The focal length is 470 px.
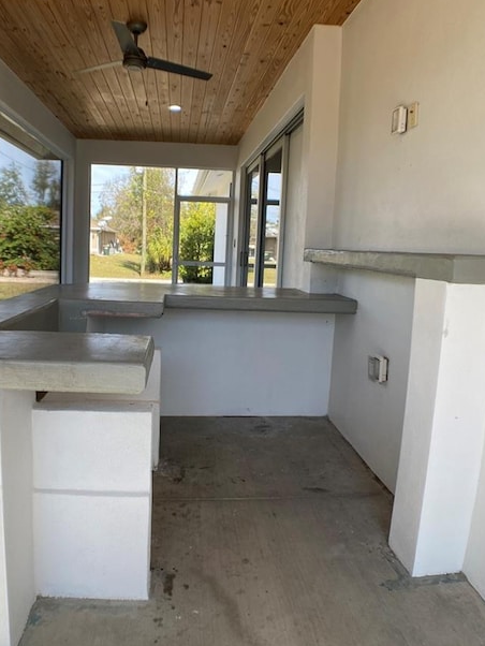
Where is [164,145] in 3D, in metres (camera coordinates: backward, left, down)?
(-7.17, 1.24, -2.81)

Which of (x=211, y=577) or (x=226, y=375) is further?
(x=226, y=375)

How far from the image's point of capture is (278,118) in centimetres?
435

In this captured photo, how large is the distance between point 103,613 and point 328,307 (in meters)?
2.11

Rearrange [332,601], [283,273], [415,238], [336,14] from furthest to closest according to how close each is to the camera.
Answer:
[283,273], [336,14], [415,238], [332,601]

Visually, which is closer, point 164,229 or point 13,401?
point 13,401

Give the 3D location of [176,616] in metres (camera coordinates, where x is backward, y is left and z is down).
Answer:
(-1.56, 0.22, 0.97)

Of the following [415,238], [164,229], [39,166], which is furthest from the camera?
[164,229]

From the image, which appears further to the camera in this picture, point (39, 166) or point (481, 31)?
point (39, 166)

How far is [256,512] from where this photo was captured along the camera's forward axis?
7.31ft

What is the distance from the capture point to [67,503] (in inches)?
59.5

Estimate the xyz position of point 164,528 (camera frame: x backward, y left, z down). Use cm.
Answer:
(-203, 34, 89)

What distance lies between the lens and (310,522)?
7.17 ft

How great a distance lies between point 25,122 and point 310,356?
3.77 meters

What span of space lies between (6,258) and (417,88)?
4.00m

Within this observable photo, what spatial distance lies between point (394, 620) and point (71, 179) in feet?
22.1

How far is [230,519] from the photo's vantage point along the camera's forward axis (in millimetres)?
2149

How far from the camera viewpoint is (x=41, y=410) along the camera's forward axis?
1.46 metres

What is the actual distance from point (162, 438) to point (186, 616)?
1.54m

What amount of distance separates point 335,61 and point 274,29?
51 centimetres

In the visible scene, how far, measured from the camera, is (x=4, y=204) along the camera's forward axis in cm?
443

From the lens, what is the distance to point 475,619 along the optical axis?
1.66 meters

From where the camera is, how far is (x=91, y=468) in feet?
4.92
